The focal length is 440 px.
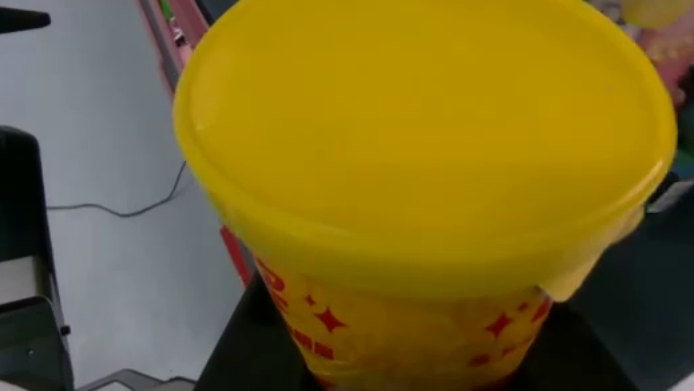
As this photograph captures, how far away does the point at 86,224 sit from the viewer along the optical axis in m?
1.33

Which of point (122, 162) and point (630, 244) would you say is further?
point (122, 162)

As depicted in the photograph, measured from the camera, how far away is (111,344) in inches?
44.95

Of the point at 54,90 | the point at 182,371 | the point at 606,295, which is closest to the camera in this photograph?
the point at 606,295

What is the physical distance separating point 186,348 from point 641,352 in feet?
3.65

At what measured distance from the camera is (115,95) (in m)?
1.60

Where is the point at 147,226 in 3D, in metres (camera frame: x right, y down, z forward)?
(-0.604, 0.096, 1.330)

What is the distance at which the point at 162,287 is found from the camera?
48.42 inches

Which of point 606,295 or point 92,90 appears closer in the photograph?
point 606,295

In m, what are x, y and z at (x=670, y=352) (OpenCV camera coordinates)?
(0.192, 0.093, 0.250)

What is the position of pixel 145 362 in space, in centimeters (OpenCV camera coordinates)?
(-52.1, 43.1, 112.0)

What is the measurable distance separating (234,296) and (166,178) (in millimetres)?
456

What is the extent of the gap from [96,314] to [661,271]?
4.247ft

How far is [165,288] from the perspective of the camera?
1228mm

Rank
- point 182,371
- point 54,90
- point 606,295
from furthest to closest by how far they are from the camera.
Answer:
point 54,90, point 182,371, point 606,295

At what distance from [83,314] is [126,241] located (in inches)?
8.95

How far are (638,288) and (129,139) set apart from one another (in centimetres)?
153.6

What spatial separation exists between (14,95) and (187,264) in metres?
0.98

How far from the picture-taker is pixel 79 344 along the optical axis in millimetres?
1141

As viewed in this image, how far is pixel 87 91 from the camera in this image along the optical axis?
1.61 meters

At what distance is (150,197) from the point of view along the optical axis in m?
1.35

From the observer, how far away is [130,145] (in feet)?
4.81

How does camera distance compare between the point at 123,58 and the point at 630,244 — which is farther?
the point at 123,58
